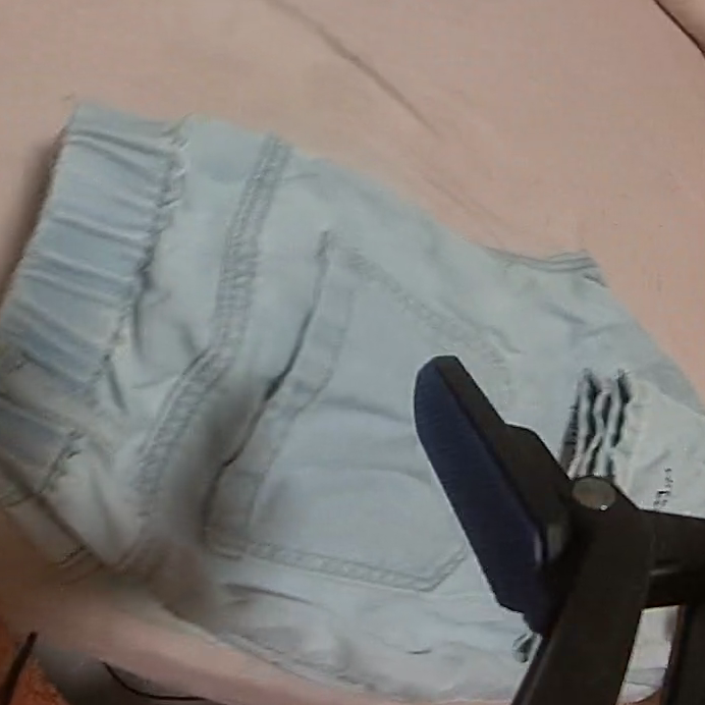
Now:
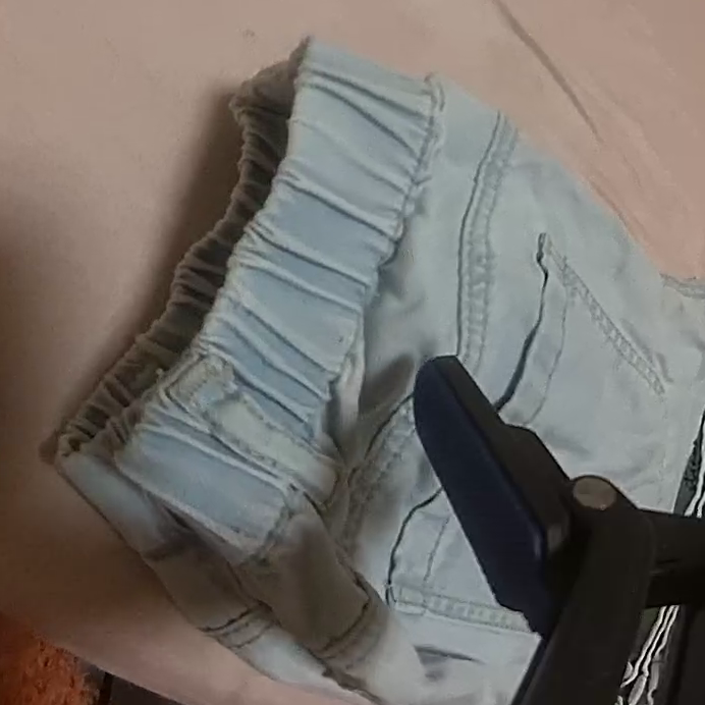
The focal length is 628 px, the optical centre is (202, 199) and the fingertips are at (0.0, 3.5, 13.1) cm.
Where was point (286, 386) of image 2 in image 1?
[64, 359]
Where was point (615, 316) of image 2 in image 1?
[429, 295]
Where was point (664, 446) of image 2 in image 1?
[513, 410]
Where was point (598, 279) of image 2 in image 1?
[405, 264]
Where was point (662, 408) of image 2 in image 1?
[503, 375]
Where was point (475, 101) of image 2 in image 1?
[242, 130]
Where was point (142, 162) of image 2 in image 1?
out of view
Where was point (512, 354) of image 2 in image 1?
[289, 333]
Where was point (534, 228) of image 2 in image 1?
[317, 227]
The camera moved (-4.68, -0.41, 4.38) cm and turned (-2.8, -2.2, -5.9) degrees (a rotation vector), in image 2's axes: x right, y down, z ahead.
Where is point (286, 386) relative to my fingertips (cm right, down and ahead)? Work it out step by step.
Same point in image 1: (64, 359)
Lens distortion: small
With the camera's turn undone = (64, 359) rotated by (2.8, 2.2, 5.9) degrees = (77, 312)
Shift in x = 77 - 286 = -209 px
Pixels from centre = 77 - 202 = -125 px
Depth = (focal length * move right - pixels from centre * move ahead) / shift = (628 * (-4.68) - (-125) * 4.38) / (-209) = (-2939.04 - (-547.5)) / (-209) = -2391.54 / (-209) = 11.4 cm
Right of the camera = (x - centre x) * depth / focal length = (286 - 202) * 11.4 / 628 = 1.5 cm
Down from the camera = (y - centre y) * depth / focal length = (386 - 199) * 11.4 / 628 = 3.4 cm
Offset = (right, down, depth) - fingertips = (1.5, 3.4, 11.4) - (0.0, 3.5, 13.1) = (1.5, -0.1, -1.7) cm
Would the fingertips close on that exact spot? yes
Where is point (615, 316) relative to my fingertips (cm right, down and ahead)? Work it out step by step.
Same point in image 1: (429, 295)
Lens distortion: too large to triangulate
Depth ≈ 16.1 cm
Right of the camera ≈ 12.8 cm
Down from the camera ≈ 3.6 cm
Offset = (right, down, depth) - fingertips = (12.8, 3.6, 16.1) - (0.0, 3.5, 13.1) = (12.8, 0.1, 3.0) cm
Would the fingertips close on that exact spot? no
